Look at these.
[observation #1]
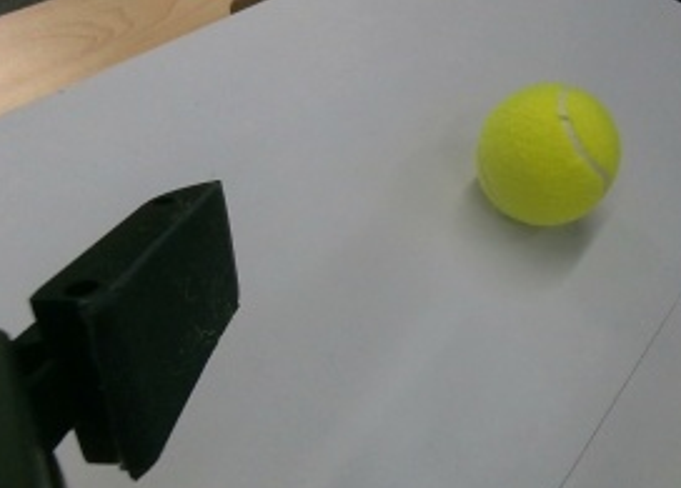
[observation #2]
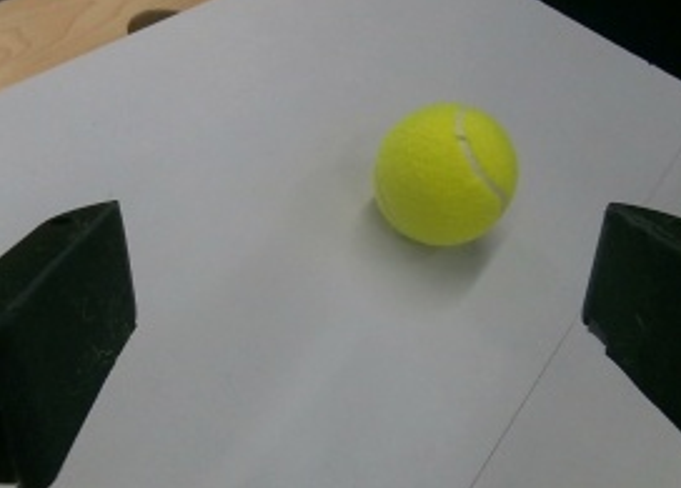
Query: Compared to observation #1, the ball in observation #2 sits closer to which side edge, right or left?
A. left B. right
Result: A.
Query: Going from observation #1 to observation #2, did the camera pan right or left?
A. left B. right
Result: B.
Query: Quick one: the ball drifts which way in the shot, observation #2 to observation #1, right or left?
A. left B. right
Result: B.
